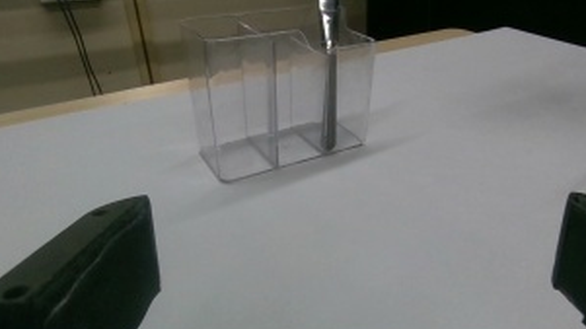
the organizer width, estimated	13 cm
